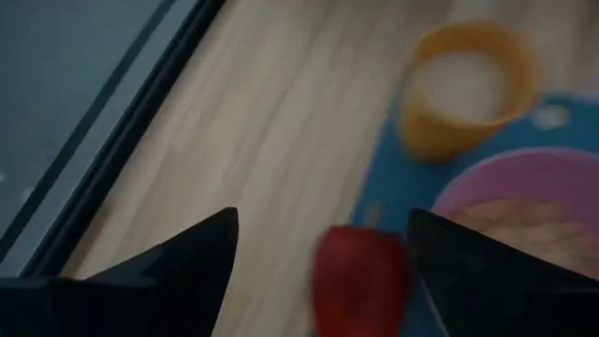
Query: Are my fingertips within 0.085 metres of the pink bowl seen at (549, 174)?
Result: No.
